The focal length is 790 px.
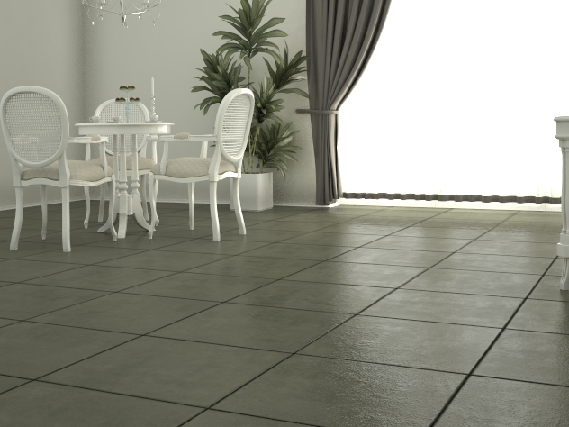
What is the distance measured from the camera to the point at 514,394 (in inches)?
91.8

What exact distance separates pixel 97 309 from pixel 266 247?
191cm

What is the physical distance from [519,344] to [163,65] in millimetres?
6398

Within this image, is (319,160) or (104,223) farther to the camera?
(319,160)

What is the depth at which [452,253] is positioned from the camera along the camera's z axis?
4.88m

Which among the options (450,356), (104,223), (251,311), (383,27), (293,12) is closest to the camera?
(450,356)

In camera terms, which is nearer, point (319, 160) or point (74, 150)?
point (319, 160)

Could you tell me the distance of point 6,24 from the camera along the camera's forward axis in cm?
785

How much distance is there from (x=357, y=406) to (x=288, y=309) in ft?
3.94

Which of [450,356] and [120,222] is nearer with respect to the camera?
[450,356]

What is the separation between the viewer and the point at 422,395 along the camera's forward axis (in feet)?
7.64

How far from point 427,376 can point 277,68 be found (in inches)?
208

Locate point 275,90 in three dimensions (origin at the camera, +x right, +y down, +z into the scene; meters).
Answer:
(-0.08, -1.14, 7.29)

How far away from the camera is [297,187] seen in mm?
7995

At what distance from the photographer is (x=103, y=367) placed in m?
2.61

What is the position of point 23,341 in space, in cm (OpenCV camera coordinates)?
(-95, 46, 293)

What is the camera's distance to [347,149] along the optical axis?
800 centimetres

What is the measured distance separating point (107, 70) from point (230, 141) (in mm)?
3792

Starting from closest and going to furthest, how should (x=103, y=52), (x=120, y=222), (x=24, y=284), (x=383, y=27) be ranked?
(x=24, y=284)
(x=120, y=222)
(x=383, y=27)
(x=103, y=52)

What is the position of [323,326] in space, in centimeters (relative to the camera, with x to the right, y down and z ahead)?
(15, 43, 312)

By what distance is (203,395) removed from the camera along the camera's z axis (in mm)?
2336

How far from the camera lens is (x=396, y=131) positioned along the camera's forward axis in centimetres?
749

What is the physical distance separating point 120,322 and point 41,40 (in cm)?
593
